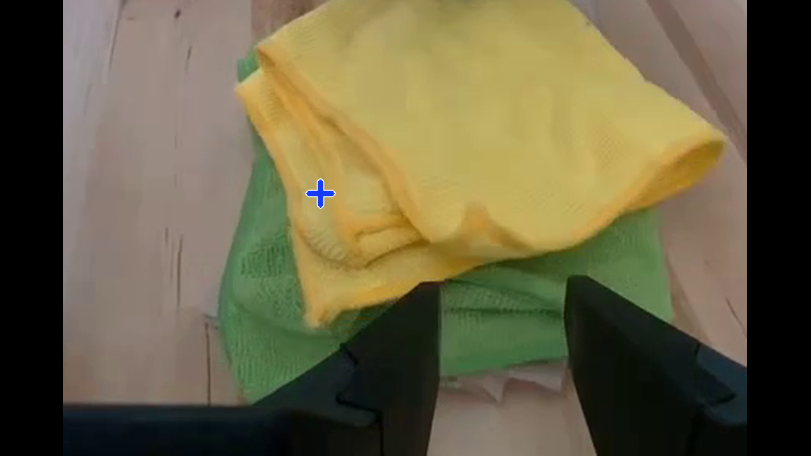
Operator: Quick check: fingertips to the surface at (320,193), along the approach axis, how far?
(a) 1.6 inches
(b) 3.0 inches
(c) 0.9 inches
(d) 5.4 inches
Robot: b
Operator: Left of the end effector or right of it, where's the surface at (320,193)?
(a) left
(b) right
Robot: a
